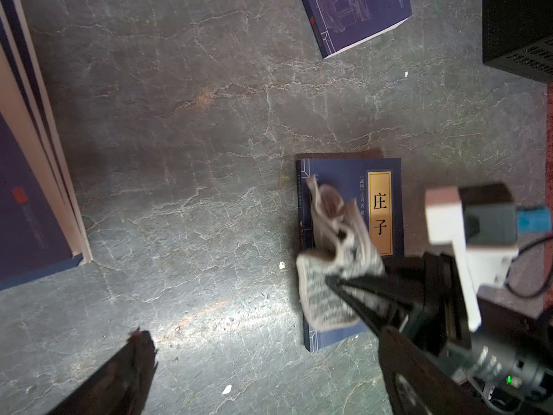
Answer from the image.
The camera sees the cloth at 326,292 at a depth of 23.7 cm.
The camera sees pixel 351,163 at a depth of 26.3 cm.
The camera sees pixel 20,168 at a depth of 11.0 cm.
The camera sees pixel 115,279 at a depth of 17.4 cm.
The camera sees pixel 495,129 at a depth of 43.1 cm.
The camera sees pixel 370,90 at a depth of 29.2 cm.
